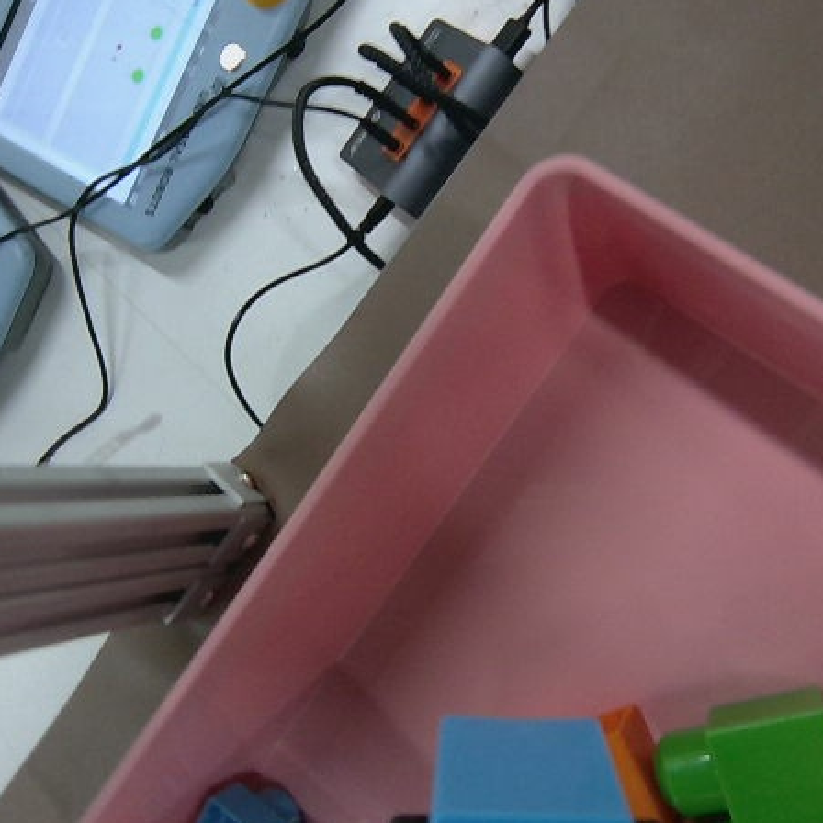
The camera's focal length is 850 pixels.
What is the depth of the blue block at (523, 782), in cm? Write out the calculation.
Physical size ≈ 2.8 cm
Endpoints: (436, 782), (618, 782)
Apparent size = 618 − 436 = 182 px
Depth = focal length × physical size ÷ apparent size = 850 × 2.8 ÷ 182 = 13.1 cm
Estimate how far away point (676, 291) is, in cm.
29.3
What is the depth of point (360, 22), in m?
0.494
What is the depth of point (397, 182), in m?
0.444
